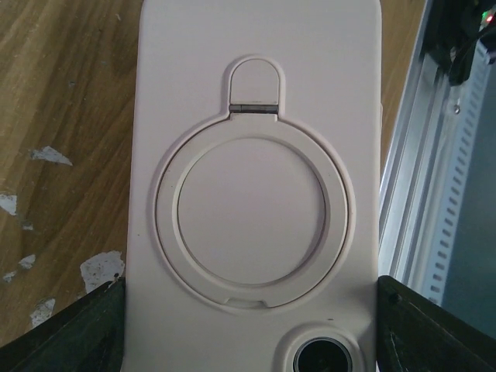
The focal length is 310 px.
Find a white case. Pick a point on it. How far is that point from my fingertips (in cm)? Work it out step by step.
Where the fingertips would meet: at (249, 298), depth ≈ 9.5 cm
White case: at (253, 212), depth ≈ 8.6 cm
Ahead = object depth − fingertip depth = 8.6 − 9.5 = -0.9 cm
Right of the fingertips ≈ 0.1 cm
Down from the fingertips ≈ -2.8 cm
Total distance = √(ahead² + right² + down²) = √((-0.9)² + 0.1² + (-2.8)²) = 2.9 cm
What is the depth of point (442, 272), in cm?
28.8
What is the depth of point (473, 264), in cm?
31.8
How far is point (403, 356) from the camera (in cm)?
7.4
